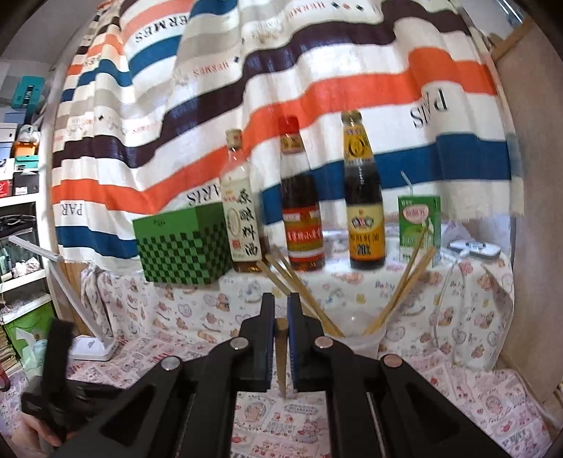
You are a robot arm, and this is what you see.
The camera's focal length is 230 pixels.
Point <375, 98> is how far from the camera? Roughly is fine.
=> 30 cm
